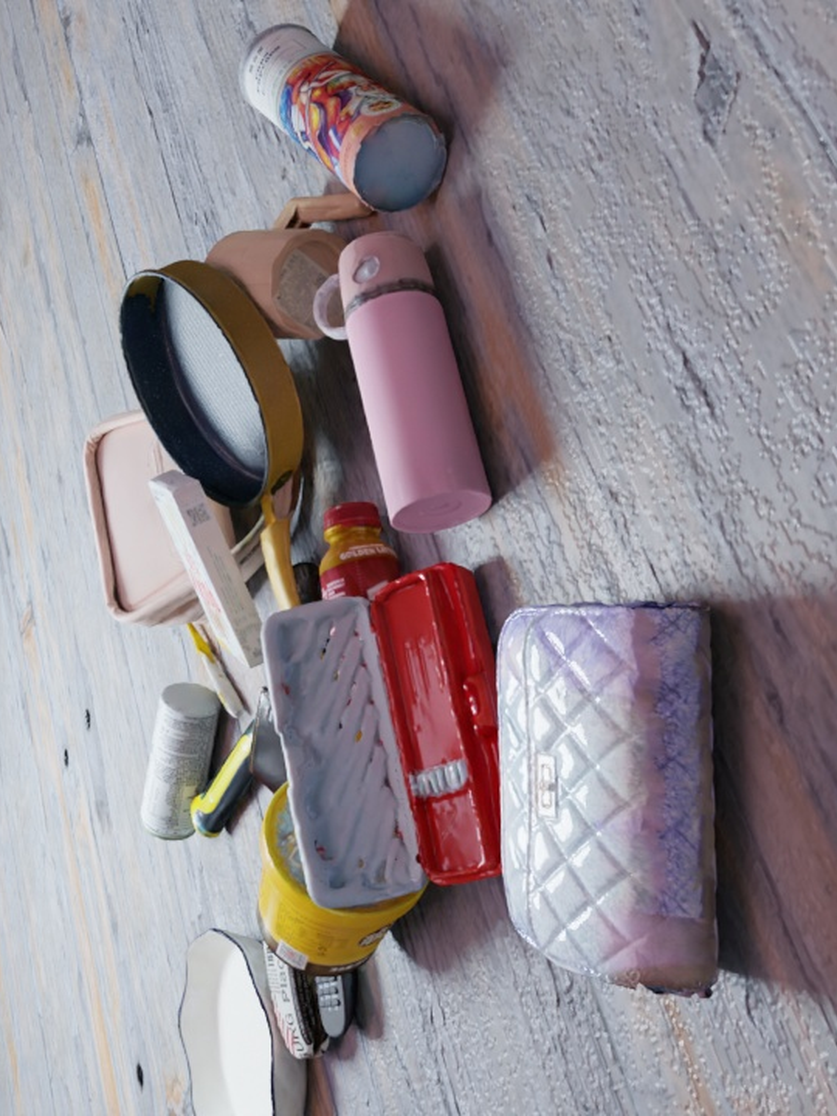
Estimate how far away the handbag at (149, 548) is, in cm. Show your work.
Opposite edges: (139, 412), (139, 625)
Actual span: about 18.5 cm
Span in pixels = 625 - 412 = 213 px
Focal length: about 1420 px
Depth = focal length * actual span / span in pixels = 1420 * 18.5 / 213 = 123.3 cm
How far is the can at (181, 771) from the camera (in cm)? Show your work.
Opposite edges: (194, 682), (163, 839)
Actual span: about 15.1 cm
Span in pixels = sqrt((194 - 163)^2 + (839 - 682)^2) = 160 px
Depth = focal length * actual span / span in pixels = 1420 * 15.1 / 160 = 134.0 cm
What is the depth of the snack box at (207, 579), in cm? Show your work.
Opposite edges: (172, 470), (259, 666)
Actual span: about 17.1 cm
Span in pixels = sqrt((259 - 172)^2 + (666 - 470)^2) = 214 px
Depth = focal length * actual span / span in pixels = 1420 * 17.1 / 214 = 113.5 cm
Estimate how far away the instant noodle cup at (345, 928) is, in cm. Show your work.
Opposite edges: (266, 805), (409, 912)
Actual span: about 12.5 cm
Span in pixels = sqrt((409 - 266)^2 + (912 - 805)^2) = 179 px
Depth = focal length * actual span / span in pixels = 1420 * 12.5 / 179 = 99.2 cm
